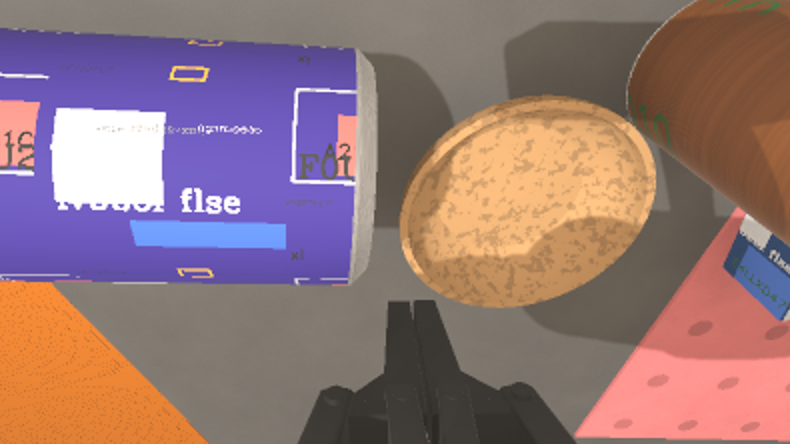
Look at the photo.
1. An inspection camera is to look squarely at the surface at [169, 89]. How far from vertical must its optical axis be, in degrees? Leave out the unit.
59
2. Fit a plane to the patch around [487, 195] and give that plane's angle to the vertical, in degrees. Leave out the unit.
90
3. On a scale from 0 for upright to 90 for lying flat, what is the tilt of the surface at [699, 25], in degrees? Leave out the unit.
0
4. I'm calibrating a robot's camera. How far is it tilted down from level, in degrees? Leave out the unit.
52
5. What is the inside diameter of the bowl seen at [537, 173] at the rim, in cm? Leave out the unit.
8
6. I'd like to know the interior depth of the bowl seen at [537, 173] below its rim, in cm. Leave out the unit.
2
